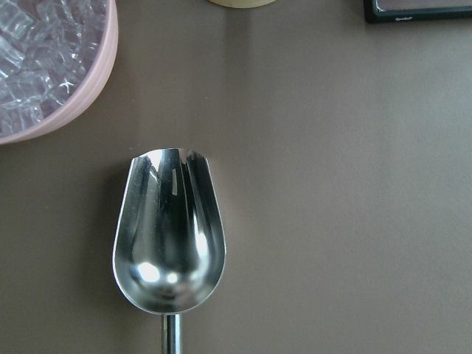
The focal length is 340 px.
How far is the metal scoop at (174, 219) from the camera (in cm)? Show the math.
Actual size: about 14.4 cm
Edge pixels: (159, 314), (186, 150)
Apparent size = sqrt((186 - 159)^2 + (314 - 150)^2) = 166 px
Distance = focal length * actual size / apparent size = 340 * 14.4 / 166 = 29.5 cm
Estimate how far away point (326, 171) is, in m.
0.33
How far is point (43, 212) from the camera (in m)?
0.33
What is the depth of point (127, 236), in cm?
30.0
